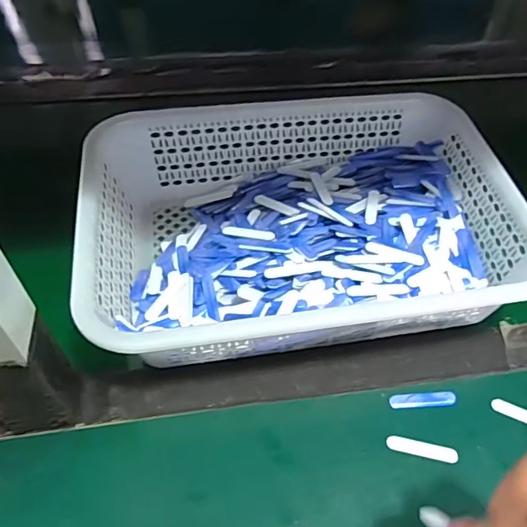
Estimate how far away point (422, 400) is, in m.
0.39
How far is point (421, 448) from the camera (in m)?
0.37
